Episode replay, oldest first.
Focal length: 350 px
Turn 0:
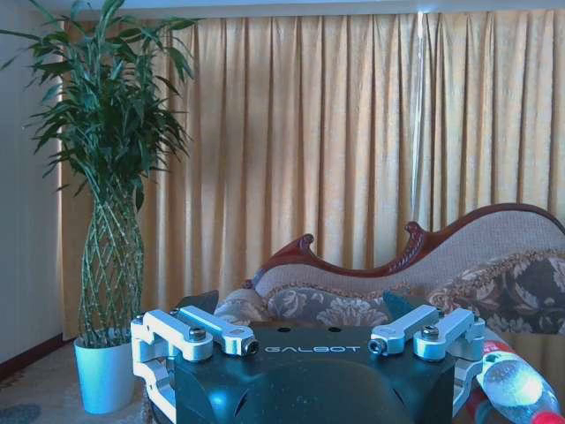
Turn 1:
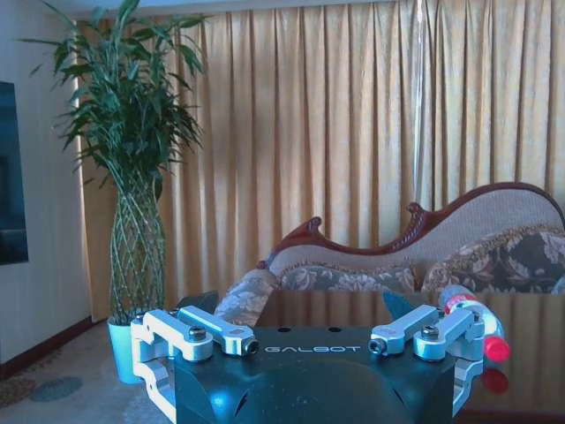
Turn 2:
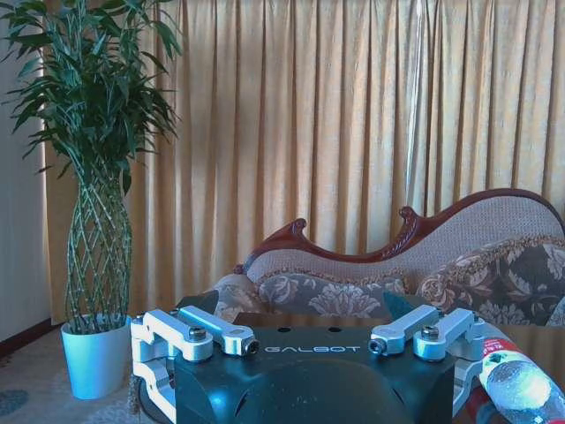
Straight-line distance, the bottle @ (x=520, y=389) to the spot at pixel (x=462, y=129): 2.28 metres.
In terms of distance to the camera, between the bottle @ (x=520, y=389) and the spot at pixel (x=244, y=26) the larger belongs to the spot at pixel (x=244, y=26).
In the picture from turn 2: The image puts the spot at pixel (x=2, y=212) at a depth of 2.10 metres.
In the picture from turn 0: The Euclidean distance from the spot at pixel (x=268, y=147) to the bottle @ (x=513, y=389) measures 2.17 metres.
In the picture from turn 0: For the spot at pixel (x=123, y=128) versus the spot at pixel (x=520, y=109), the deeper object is the spot at pixel (x=520, y=109).
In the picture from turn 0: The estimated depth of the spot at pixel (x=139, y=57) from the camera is 1.79 metres.
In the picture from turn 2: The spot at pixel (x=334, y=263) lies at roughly 1.79 metres from the camera.
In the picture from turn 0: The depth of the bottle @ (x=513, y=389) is 0.40 metres.
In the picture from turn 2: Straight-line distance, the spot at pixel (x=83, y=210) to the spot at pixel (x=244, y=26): 1.55 metres.
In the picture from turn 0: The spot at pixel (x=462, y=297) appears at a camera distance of 1.54 metres.
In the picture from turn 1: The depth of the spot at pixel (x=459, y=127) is 2.44 metres.
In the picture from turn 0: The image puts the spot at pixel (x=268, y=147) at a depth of 2.43 metres.
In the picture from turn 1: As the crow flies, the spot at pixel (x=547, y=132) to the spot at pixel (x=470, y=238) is 1.20 metres.
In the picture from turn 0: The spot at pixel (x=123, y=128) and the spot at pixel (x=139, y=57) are 0.40 metres apart.
